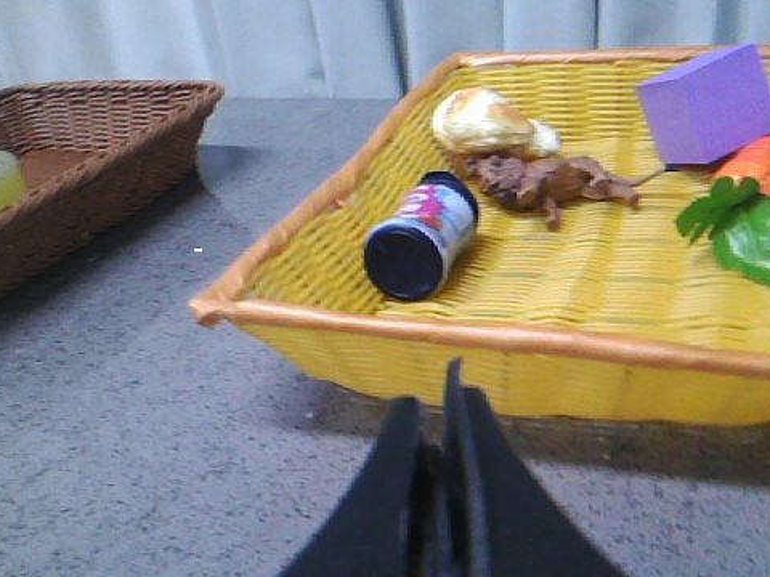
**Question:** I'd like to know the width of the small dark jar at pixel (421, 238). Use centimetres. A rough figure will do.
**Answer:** That'd be about 4 centimetres.

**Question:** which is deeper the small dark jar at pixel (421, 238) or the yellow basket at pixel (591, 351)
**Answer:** That's the small dark jar.

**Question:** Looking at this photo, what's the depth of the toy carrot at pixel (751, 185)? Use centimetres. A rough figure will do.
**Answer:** I'd say 44 centimetres.

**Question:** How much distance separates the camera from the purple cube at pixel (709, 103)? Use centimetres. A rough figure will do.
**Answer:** Close to 51 centimetres.

